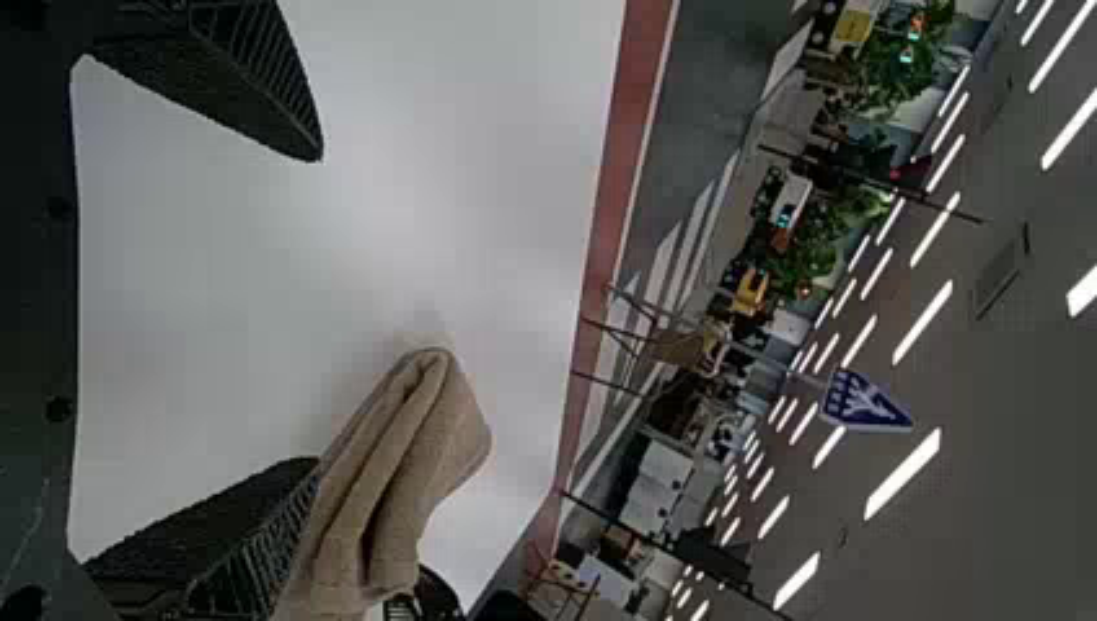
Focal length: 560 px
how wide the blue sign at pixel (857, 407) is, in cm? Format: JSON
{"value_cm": 48.4}
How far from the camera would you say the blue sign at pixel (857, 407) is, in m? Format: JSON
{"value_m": 3.163}
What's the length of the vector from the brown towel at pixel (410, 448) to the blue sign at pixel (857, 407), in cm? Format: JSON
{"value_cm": 335.6}
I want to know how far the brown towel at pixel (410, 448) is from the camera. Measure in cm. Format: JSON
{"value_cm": 40.5}
